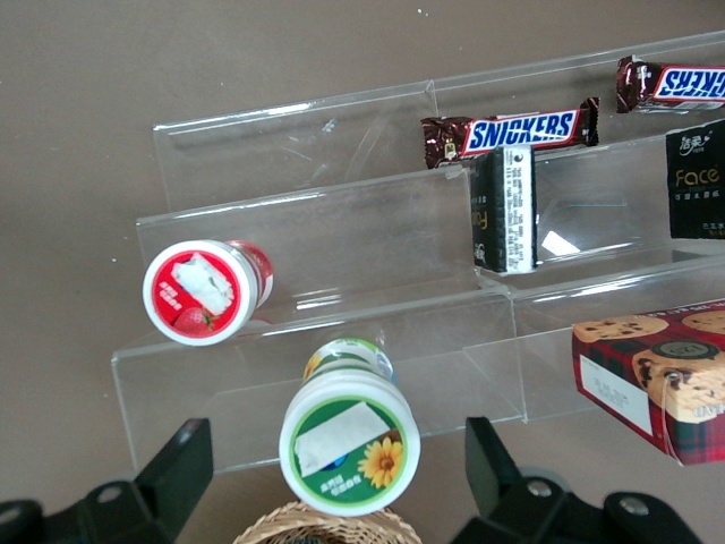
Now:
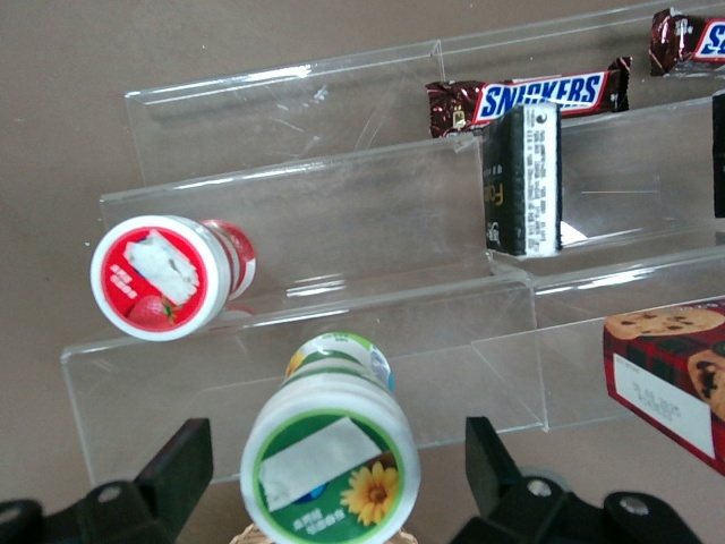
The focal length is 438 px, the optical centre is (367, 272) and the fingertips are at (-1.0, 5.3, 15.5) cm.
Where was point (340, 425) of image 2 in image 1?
[358, 407]
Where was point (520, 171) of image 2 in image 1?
[501, 202]
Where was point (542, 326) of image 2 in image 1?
[522, 334]
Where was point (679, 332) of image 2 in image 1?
[629, 336]
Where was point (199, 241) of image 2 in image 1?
[235, 262]
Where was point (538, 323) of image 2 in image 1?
[518, 330]
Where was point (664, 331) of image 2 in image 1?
[618, 335]
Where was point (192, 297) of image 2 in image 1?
[227, 308]
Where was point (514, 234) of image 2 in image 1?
[497, 254]
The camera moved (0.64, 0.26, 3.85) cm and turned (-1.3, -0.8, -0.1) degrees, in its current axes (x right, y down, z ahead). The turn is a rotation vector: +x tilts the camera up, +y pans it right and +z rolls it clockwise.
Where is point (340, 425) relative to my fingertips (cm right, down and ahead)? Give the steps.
Match in image 1: (358, 407)
Lens distortion: small
Corrected for the turn = (358, 407) rotated by (1.3, 0.8, 0.1) degrees = (364, 396)
Shift in y = 396 - 425 = -29 px
Pixels from centre = 396 - 272 = 124 px
Depth = (focal length * move down - pixels from centre * move ahead) / shift = (438 * 0.26 - 124 * 3.85) / (-29) = (113.88 - 477.4) / (-29) = -363.52 / (-29) = 12.5 cm
Right of the camera = (x - centre x) * depth / focal length = (340 - 367) * 12.5 / 438 = -0.8 cm
Down from the camera = (y - centre y) * depth / focal length = (425 - 272) * 12.5 / 438 = 4.4 cm
From the fingertips = (right, down, depth) - fingertips = (-0.8, 4.4, 12.5) - (-1.0, 5.3, 15.5) = (0.2, -0.9, -3.0) cm
Between the fingers? maybe
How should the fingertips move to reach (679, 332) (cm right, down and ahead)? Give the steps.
Match in image 1: (629, 336)
Lens distortion: small
Corrected for the turn = (629, 336) rotated by (1.3, 0.8, 0.1) degrees = (636, 327)
Shift in x = 636 - 679 = -43 px
Pixels from centre = 636 - 367 = 269 px
Depth = (focal length * move right - pixels from centre * move ahead) / shift = (438 * 0.64 - 269 * 3.85) / (-43) = (280.32 - 1035.65) / (-43) = -755.33 / (-43) = 17.6 cm
Right of the camera = (x - centre x) * depth / focal length = (679 - 367) * 17.6 / 438 = 12.5 cm
Down from the camera = (y - centre y) * depth / focal length = (332 - 272) * 17.6 / 438 = 2.4 cm
From the fingertips = (right, down, depth) - fingertips = (12.5, 2.4, 17.6) - (-1.0, 5.3, 15.5) = (13.5, -2.9, 2.1) cm
Between the fingers? no
